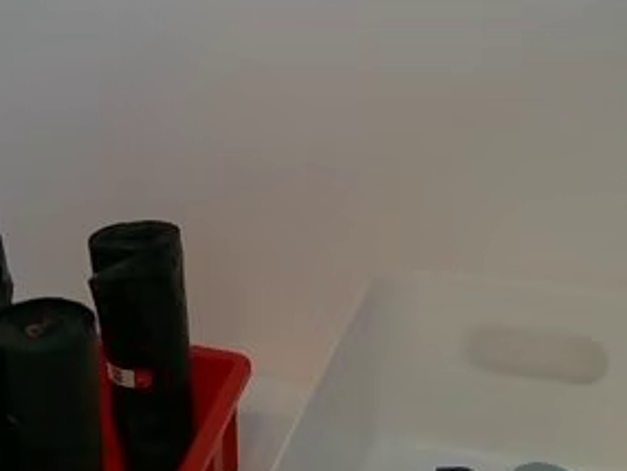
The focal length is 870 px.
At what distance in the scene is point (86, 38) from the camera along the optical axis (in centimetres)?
55.5

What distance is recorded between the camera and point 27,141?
59.0 cm

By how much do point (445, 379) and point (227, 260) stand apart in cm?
16.8

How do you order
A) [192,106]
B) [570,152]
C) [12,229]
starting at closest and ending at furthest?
[570,152] < [192,106] < [12,229]

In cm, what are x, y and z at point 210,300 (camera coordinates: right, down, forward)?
(-7.3, 4.6, 60.7)

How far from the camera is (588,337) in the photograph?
0.498 metres

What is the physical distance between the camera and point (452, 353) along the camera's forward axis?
0.519 meters

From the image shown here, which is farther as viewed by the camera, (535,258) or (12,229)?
(12,229)

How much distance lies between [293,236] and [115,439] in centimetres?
17.3

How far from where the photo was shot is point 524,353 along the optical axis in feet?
1.677

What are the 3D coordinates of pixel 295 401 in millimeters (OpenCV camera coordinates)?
(-13, 114, 594)

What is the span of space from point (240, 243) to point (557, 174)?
0.676ft

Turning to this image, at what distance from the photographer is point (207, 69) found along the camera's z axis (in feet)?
1.788

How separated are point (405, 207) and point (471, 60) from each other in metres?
0.099

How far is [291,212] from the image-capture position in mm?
569

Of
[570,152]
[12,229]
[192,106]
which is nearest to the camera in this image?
[570,152]

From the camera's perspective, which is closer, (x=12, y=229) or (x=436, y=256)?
(x=436, y=256)

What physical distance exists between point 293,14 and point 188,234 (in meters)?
0.167

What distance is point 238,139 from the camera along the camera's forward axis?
558 mm

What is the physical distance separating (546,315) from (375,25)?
194 mm

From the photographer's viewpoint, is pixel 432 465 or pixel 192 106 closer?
pixel 432 465

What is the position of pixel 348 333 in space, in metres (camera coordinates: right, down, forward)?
(0.018, 0.051, 0.455)

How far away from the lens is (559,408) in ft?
1.680
